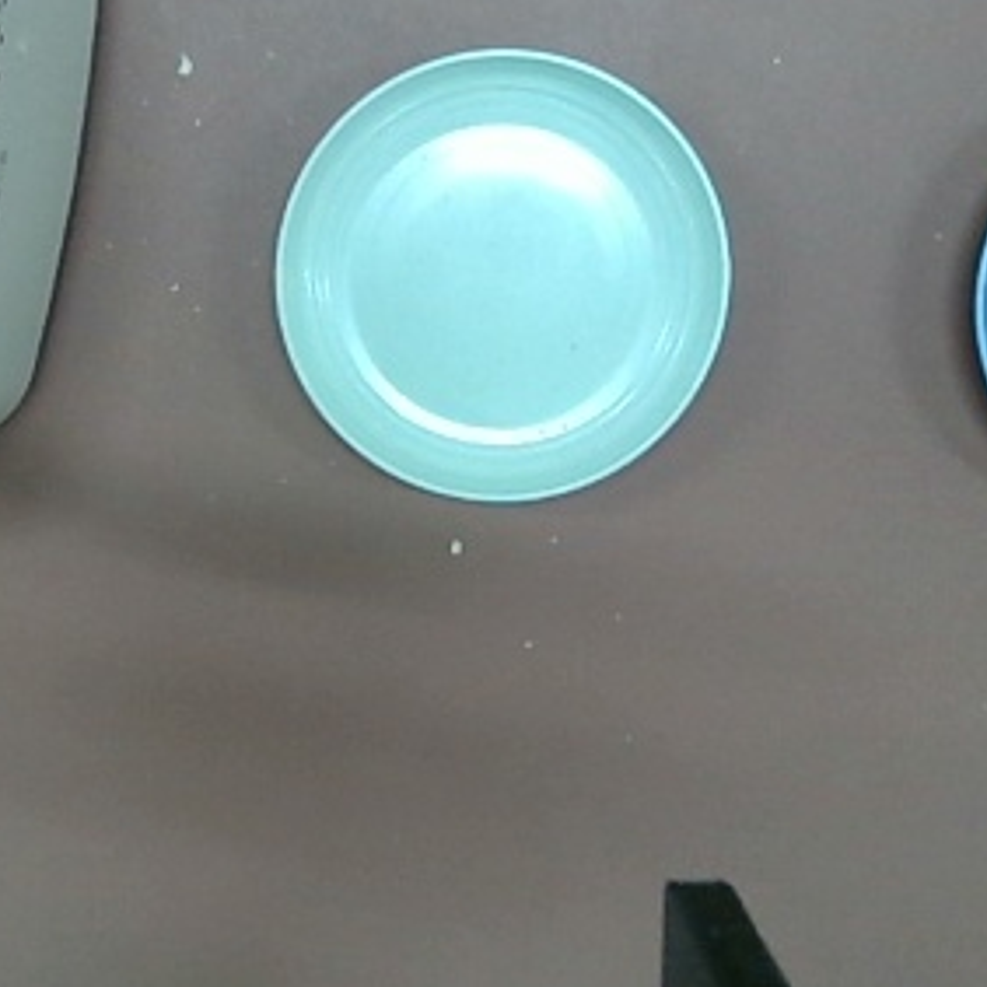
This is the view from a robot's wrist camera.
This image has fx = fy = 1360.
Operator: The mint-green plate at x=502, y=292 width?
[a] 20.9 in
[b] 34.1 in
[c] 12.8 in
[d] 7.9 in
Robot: d
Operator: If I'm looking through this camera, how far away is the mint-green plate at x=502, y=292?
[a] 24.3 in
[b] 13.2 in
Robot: a
